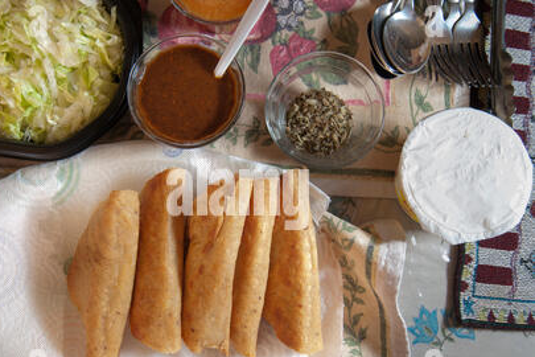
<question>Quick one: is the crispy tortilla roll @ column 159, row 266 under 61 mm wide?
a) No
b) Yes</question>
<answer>b) Yes</answer>
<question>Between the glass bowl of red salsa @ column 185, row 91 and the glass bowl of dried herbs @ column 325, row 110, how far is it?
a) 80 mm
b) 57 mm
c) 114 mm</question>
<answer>c) 114 mm</answer>
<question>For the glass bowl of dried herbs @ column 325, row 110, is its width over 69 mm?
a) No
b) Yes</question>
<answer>b) Yes</answer>
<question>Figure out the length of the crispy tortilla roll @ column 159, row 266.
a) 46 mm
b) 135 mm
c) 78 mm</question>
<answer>b) 135 mm</answer>
